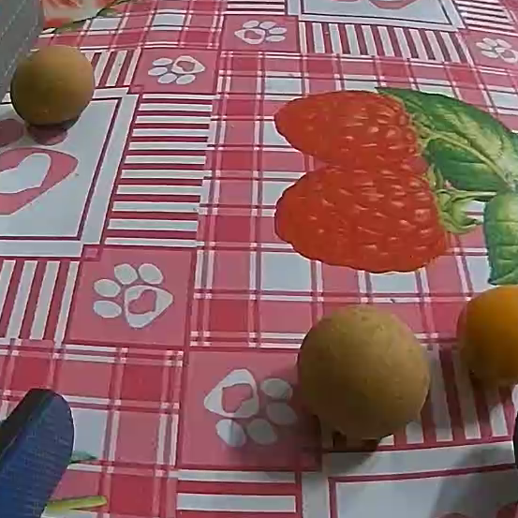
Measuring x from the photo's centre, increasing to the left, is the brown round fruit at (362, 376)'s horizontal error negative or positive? negative
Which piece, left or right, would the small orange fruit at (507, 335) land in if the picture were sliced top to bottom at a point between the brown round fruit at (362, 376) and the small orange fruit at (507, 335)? right
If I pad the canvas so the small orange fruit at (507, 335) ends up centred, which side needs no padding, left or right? left
